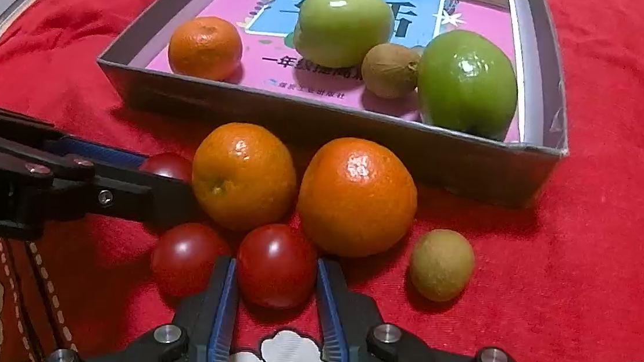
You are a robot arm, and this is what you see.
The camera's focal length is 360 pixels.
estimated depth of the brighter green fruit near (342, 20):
0.148 m
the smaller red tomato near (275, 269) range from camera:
0.110 m
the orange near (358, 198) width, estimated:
0.039 m
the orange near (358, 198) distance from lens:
0.108 m
